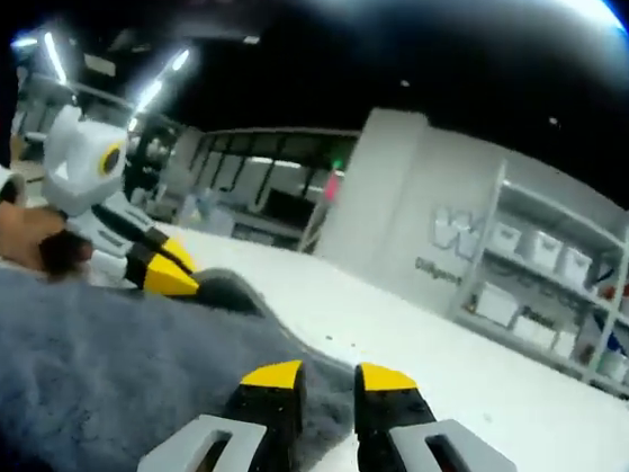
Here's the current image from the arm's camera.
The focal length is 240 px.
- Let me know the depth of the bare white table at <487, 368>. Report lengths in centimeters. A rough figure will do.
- That's 34 centimeters.
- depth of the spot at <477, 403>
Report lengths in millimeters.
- I'd estimate 202 millimeters.
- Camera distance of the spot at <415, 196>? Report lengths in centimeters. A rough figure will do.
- Estimated at 243 centimeters.
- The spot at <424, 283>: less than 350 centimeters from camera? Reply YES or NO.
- YES
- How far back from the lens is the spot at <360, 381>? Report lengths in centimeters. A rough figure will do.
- I'd say 9 centimeters.
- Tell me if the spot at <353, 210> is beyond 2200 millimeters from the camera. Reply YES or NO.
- YES
